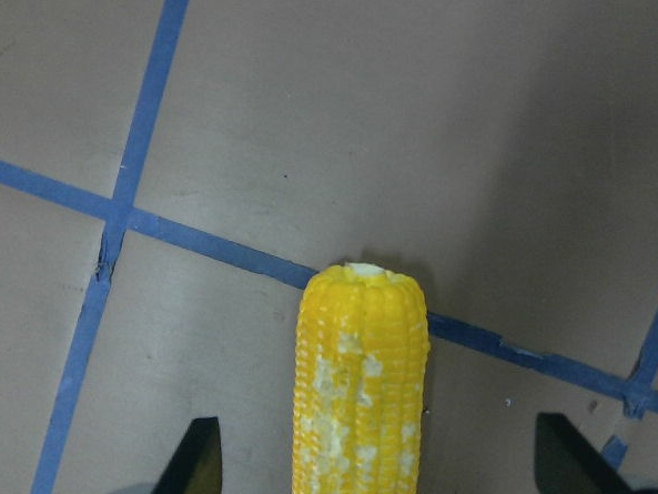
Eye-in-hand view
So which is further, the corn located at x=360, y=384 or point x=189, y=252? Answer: point x=189, y=252
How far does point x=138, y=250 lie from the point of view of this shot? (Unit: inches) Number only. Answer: 9.1
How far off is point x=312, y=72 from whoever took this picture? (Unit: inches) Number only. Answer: 8.5
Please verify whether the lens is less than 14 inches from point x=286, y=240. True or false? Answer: true
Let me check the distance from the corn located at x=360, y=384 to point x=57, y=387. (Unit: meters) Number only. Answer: 0.152
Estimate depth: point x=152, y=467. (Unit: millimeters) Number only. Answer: 244
